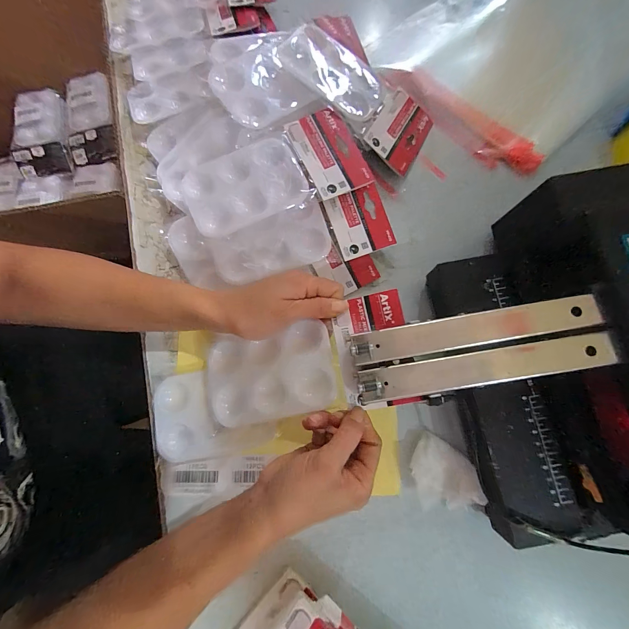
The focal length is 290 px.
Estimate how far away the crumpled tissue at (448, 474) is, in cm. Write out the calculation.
Edge pixels: (426, 430), (426, 508)
Physical size ≈ 7.7 cm
Size in pixels = 508 - 430 = 78 px
Depth = focal length × physical size / size in pixels = 290 × 7.7 / 78 = 28.6 cm
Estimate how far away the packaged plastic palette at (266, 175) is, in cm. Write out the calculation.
Edge pixels: (185, 204), (355, 143)
Physical size ≈ 19.9 cm
Size in pixels = √((355 - 185)² + (204 - 143)²) = 181 px
Depth = focal length × physical size / size in pixels = 290 × 19.9 / 181 = 31.9 cm
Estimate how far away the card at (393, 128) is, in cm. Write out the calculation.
Edge pixels: (416, 103), (380, 159)
Physical size ≈ 8.1 cm
Size in pixels = √((416 - 380)² + (159 - 103)²) = 67 px
Depth = focal length × physical size / size in pixels = 290 × 8.1 / 67 = 35.1 cm
